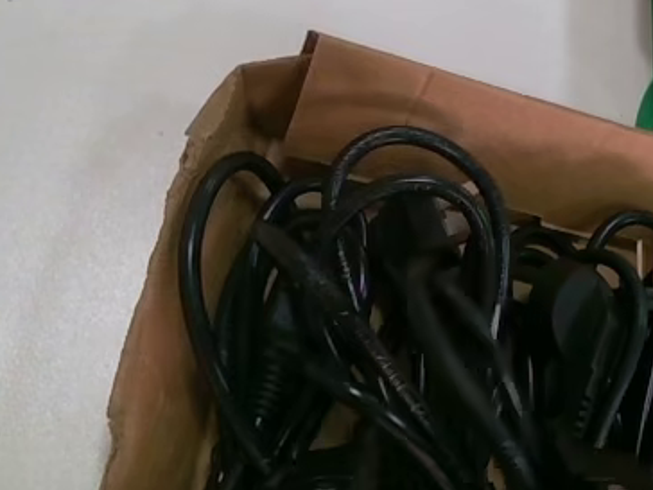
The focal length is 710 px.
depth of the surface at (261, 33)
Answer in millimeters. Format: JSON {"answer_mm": 304}
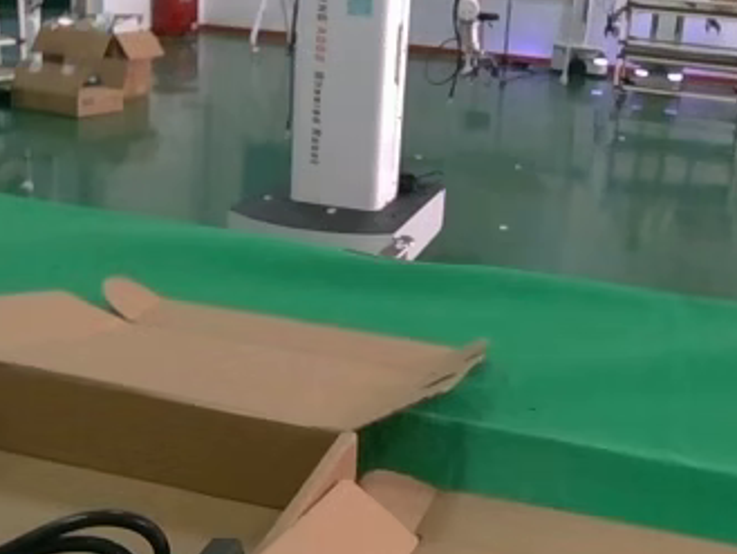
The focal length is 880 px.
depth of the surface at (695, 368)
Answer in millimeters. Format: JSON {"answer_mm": 625}
